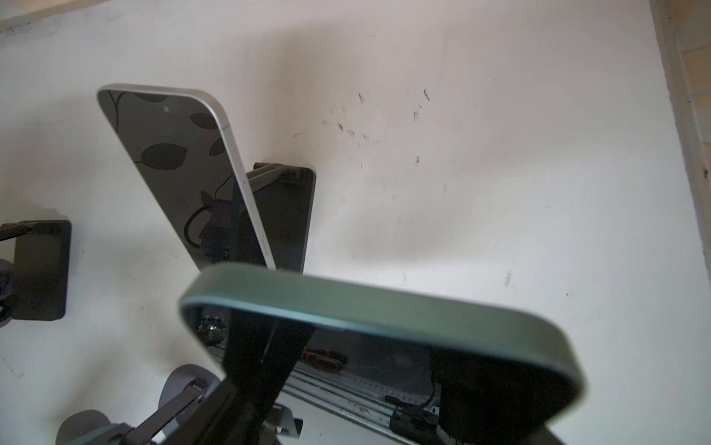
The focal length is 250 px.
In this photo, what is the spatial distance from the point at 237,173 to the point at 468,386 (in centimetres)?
14.1

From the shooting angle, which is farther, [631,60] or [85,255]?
[85,255]

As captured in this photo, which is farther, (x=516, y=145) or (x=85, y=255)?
(x=85, y=255)

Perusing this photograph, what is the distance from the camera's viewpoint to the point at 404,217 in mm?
264

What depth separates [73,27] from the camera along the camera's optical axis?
337 mm

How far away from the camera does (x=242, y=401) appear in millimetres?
62

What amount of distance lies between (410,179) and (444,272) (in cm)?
9.6

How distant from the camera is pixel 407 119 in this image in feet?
0.889

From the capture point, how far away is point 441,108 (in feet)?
0.879

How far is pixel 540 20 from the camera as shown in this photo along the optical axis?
26.4cm

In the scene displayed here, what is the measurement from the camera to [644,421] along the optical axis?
226 millimetres

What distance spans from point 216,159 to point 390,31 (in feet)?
0.804

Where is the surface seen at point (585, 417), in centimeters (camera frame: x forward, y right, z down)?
(23.1, 20.8, 17.3)

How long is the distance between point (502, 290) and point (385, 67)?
252 mm

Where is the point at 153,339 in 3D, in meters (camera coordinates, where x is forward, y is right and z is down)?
(0.289, -0.242, 0.132)

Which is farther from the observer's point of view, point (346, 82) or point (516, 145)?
point (346, 82)

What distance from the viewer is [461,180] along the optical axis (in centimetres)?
26.0
